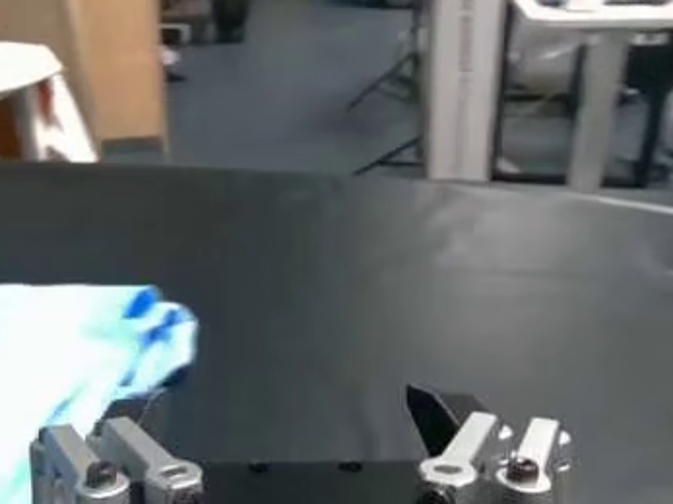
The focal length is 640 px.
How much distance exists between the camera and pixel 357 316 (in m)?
0.41

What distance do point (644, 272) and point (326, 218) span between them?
0.750 feet

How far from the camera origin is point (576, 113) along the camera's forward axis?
3.22 m

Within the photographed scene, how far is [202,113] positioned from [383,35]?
203.8 cm

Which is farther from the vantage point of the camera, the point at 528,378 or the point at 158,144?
the point at 158,144

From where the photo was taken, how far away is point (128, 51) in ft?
8.26

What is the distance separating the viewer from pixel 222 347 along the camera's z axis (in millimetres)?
381

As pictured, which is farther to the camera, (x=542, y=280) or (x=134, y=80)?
(x=134, y=80)

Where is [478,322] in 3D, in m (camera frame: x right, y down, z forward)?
(0.085, 0.043, 0.405)

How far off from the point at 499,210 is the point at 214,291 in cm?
24.4

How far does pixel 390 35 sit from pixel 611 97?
12.474ft

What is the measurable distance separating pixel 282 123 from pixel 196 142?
473 millimetres

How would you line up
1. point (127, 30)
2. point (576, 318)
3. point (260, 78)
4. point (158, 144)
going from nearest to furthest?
point (576, 318)
point (127, 30)
point (158, 144)
point (260, 78)

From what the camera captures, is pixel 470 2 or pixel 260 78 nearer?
pixel 470 2

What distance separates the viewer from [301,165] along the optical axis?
2.79 metres

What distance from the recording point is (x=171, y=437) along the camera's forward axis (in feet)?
1.04

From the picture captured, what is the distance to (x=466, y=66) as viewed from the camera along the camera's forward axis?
1.21 metres

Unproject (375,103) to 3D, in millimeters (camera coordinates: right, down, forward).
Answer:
(203, -811, 3544)

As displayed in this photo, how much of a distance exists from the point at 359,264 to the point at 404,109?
3.08 metres

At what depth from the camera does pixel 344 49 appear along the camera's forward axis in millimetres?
4630

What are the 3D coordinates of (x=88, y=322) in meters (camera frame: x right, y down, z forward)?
(-0.138, 0.039, 0.340)

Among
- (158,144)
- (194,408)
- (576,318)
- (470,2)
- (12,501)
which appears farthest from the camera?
(158,144)

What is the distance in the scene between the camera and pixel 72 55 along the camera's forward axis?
84.15 inches
